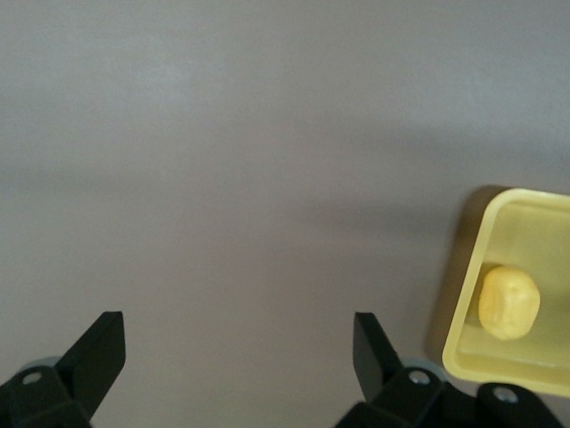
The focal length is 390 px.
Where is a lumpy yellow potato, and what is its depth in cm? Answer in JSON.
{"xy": [510, 296], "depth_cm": 45.8}
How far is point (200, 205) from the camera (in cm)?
49.8
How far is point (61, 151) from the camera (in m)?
0.492
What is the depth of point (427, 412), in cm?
9.2
